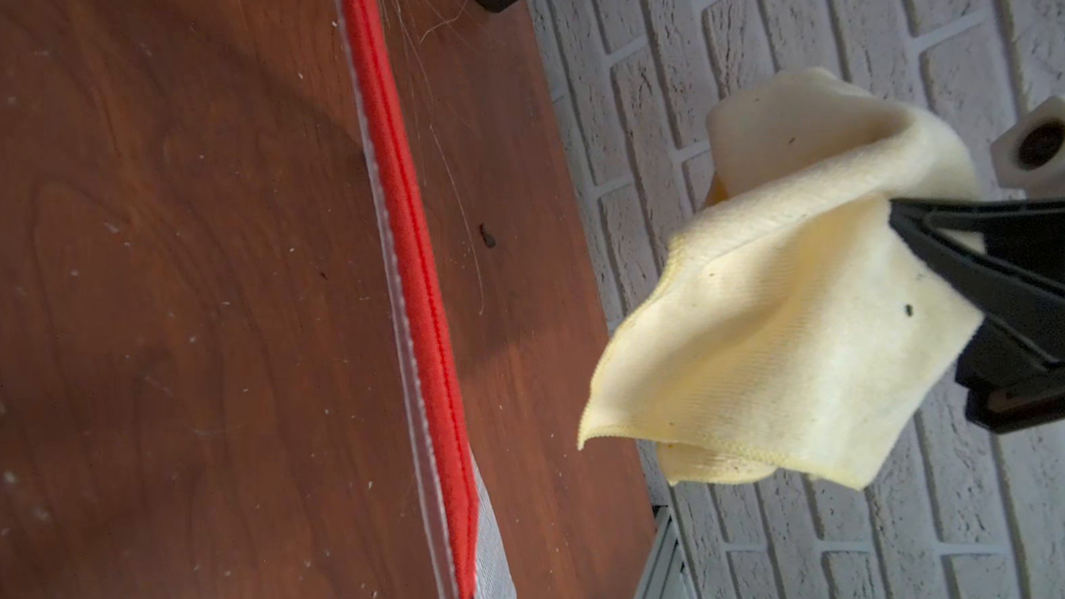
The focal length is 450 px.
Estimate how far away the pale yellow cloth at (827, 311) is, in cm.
18.2
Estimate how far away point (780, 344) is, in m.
0.187
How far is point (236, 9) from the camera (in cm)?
18.2
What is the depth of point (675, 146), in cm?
48.9
